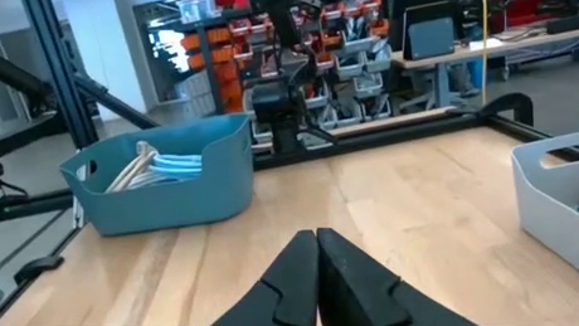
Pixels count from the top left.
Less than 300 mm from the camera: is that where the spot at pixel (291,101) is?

No

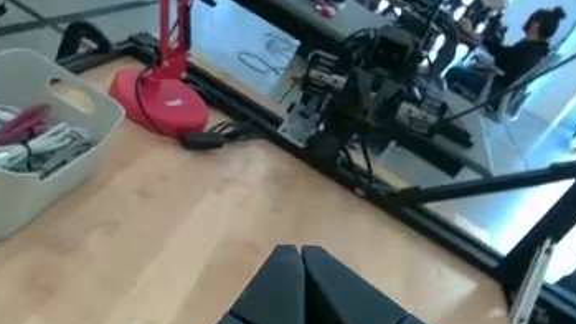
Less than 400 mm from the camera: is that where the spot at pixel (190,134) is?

No

